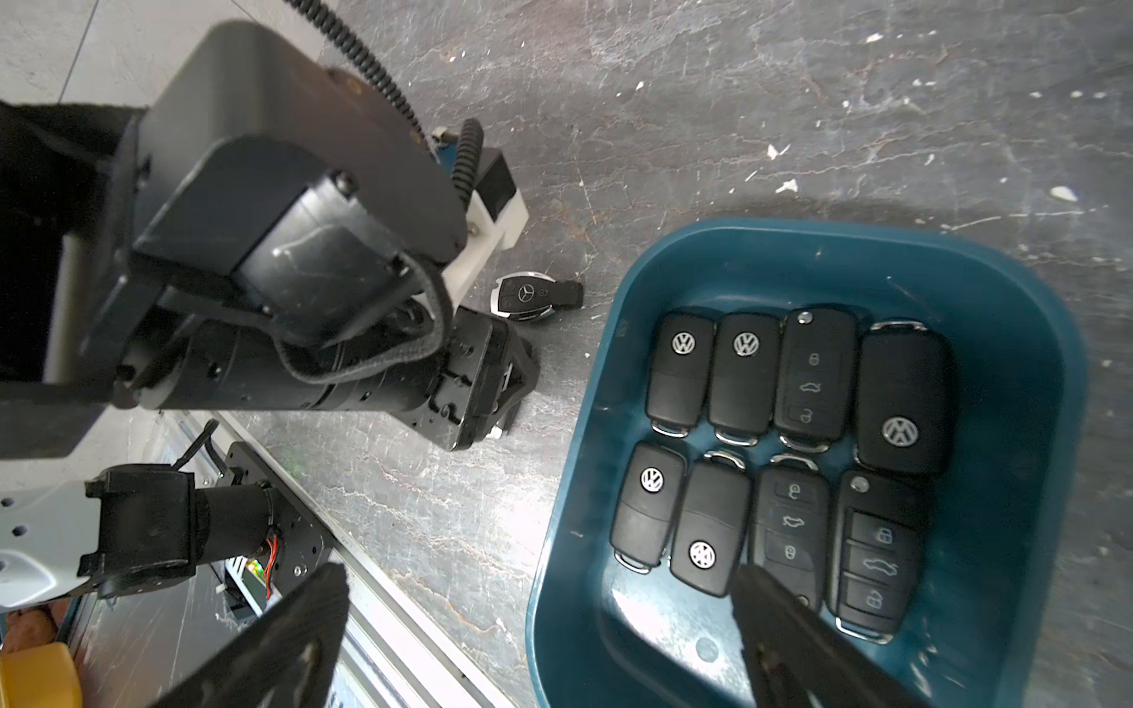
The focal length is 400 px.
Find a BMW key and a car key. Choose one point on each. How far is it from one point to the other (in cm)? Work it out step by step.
BMW key: at (682, 345), depth ≈ 23.3 cm
Car key: at (710, 532), depth ≈ 21.0 cm
Difference across the image ≈ 9.3 cm
Depth difference = 23.3 - 21.0 = 2.3 cm
Total distance = √(difference across the image² + depth difference²) = √(9.3² + 2.3²) = 9.6 cm
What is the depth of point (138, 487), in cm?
31.4
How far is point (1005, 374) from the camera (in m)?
0.154
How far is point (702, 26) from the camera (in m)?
0.282
